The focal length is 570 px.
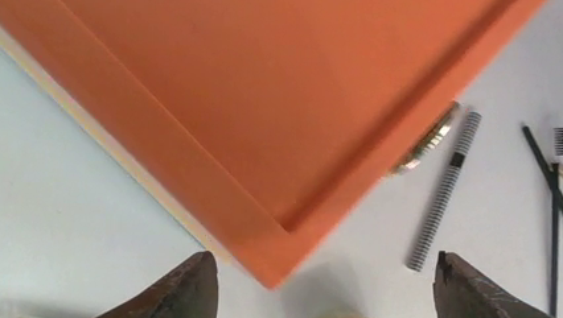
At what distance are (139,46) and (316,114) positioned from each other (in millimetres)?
53

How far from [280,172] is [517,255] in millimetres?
334

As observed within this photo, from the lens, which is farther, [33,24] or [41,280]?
[41,280]

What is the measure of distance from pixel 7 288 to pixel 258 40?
0.851 feet

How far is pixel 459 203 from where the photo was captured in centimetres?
42.4

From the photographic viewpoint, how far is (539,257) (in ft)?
1.440

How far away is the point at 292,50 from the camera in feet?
0.564

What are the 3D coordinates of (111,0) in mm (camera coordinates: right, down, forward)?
(-45, -42, 159)

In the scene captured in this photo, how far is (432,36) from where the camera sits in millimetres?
184

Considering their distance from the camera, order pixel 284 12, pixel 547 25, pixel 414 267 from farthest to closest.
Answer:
1. pixel 547 25
2. pixel 414 267
3. pixel 284 12

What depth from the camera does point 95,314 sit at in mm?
355

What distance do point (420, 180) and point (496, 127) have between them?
79 millimetres

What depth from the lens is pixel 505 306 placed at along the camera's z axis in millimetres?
98

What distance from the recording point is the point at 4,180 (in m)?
0.349

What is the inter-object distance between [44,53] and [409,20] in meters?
0.107

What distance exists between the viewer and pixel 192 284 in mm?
120

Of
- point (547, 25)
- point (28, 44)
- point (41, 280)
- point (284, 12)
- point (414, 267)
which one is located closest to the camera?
point (28, 44)

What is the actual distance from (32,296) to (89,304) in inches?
1.27

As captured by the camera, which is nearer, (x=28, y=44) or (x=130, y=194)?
(x=28, y=44)

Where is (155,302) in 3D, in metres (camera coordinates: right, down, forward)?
(-0.023, 0.027, 0.106)

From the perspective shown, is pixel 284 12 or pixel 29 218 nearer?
pixel 284 12

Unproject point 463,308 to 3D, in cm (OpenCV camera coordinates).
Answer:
(3.6, 3.0, 10.9)

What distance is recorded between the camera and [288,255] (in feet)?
0.537
